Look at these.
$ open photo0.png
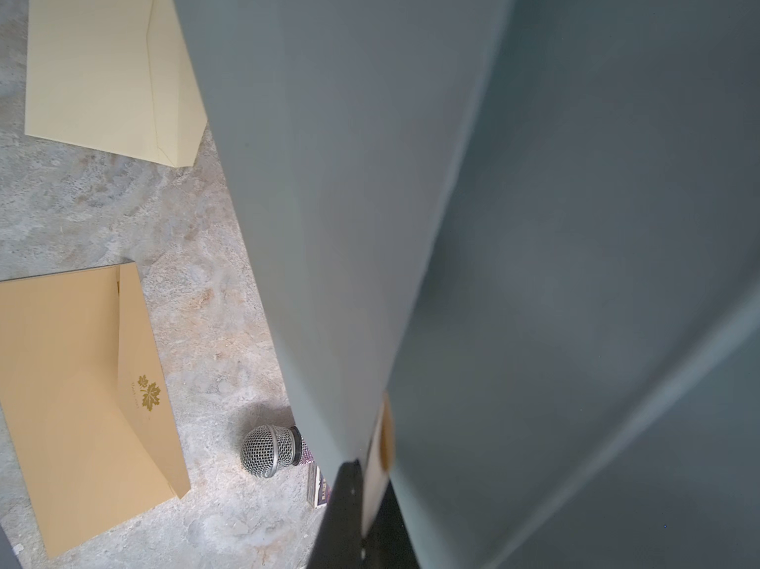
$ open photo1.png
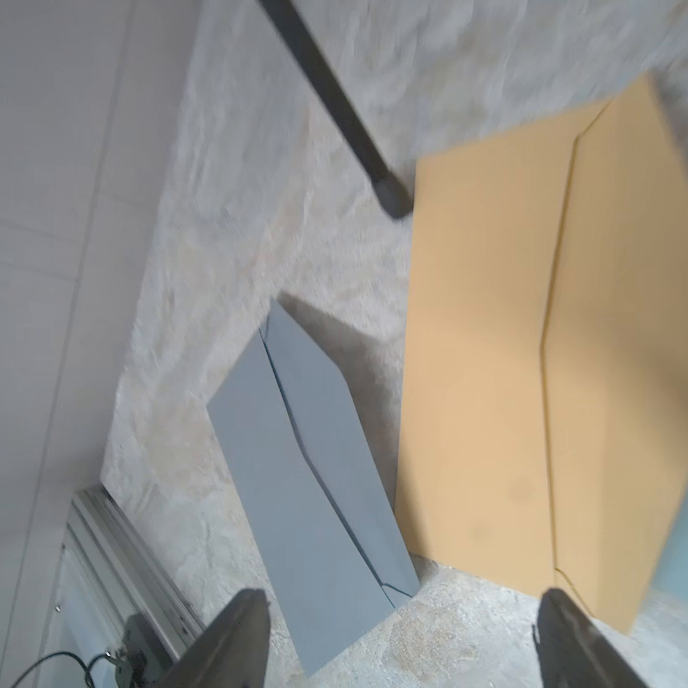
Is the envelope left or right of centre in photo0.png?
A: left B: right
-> A
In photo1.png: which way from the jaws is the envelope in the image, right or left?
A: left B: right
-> B
